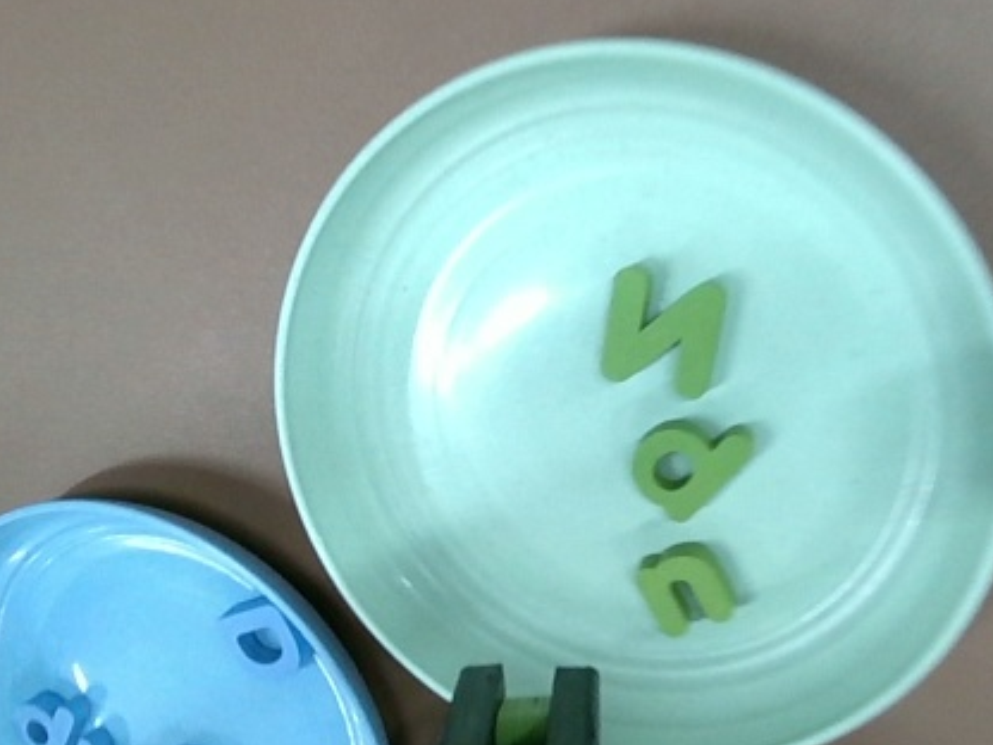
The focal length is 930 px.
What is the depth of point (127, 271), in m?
0.30
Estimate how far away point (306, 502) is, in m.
0.27
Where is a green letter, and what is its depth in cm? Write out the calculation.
Position in the image: (640, 337)
Edges: (609, 321), (717, 341)
Size in the image = √((717 - 609)² + (341 - 321)²) = 110 px
Physical size ≈ 2.9 cm
Distance from the camera = focal length × physical size / size in the image = 930 × 2.9 / 110 = 24.5 cm
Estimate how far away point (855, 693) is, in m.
0.24
